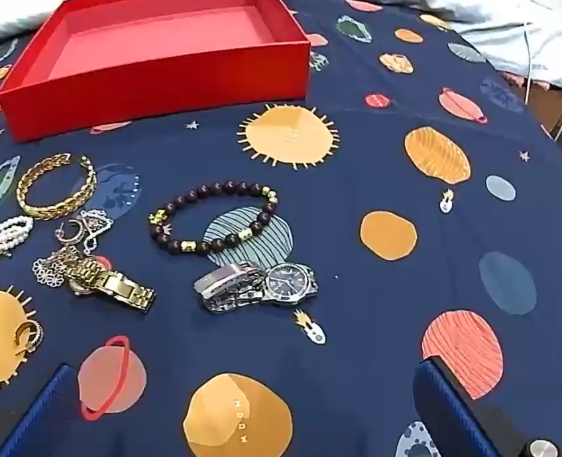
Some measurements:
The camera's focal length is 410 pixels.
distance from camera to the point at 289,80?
The camera is 0.302 m from the point at 289,80.
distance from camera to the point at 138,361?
The camera is 0.181 m from the point at 138,361.
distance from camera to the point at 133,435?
The camera is 0.158 m from the point at 133,435.
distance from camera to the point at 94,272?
The camera is 0.200 m from the point at 94,272.
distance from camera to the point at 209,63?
The camera is 0.276 m from the point at 209,63.
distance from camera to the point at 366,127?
The camera is 0.301 m from the point at 366,127.
